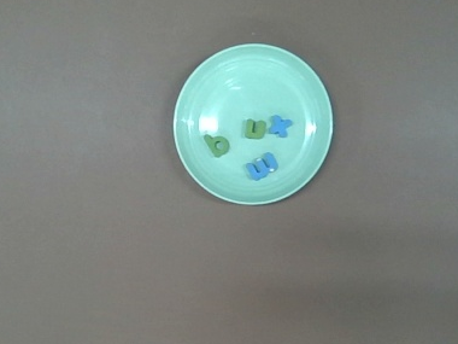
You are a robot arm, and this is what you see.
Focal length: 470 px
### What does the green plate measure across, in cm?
about 19.8 centimeters

